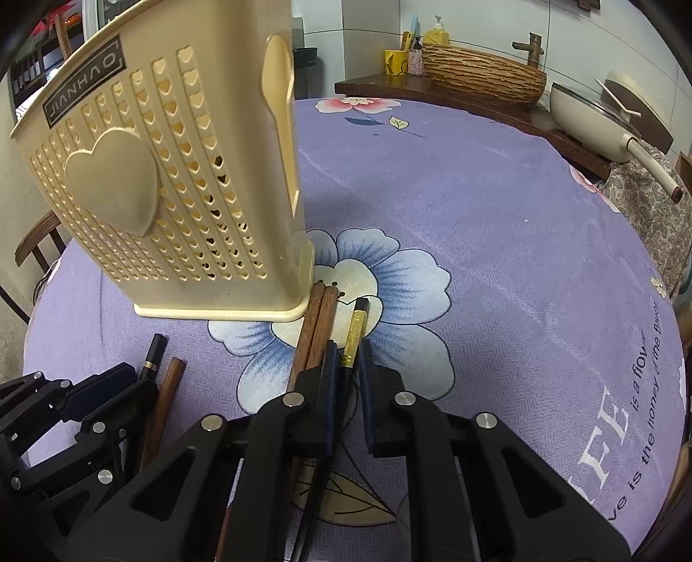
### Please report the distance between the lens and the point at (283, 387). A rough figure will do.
The camera is 120 mm from the point at (283, 387).

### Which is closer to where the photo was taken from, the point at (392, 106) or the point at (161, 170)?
The point at (161, 170) is the nearer one.

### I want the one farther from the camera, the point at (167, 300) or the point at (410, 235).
The point at (410, 235) is farther.

